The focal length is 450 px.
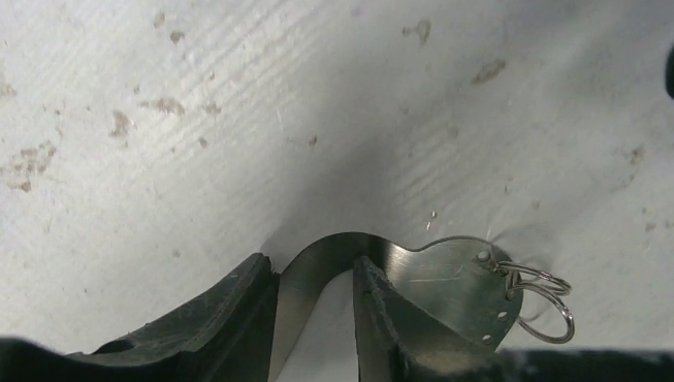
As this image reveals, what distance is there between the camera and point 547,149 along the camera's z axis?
14.1 cm

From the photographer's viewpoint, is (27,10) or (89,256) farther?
(89,256)

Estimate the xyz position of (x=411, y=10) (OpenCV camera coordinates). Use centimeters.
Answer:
(2.1, -5.1, 13.0)

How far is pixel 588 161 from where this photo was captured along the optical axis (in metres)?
0.142

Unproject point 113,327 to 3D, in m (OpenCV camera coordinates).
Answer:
(-0.081, 0.050, 0.157)

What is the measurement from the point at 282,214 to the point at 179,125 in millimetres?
42

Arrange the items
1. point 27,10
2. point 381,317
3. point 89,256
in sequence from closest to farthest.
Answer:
1. point 381,317
2. point 27,10
3. point 89,256

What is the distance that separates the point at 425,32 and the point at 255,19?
0.162 feet

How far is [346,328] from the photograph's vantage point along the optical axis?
0.157m

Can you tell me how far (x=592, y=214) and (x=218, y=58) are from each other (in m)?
0.128

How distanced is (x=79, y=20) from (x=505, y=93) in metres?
0.127

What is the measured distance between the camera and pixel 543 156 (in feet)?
0.463

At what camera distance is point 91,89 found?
13.5 cm

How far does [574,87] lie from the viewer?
13.6 centimetres

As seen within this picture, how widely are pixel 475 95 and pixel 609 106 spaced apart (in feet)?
0.135

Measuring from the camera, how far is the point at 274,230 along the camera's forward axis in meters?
0.147

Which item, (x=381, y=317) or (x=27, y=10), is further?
(x=27, y=10)

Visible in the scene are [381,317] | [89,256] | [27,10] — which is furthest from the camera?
[89,256]

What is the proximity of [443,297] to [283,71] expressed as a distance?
9.1 centimetres

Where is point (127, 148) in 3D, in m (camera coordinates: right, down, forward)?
(-0.066, -0.013, 0.140)

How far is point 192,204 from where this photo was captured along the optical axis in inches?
5.70

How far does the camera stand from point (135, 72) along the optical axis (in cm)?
13.4
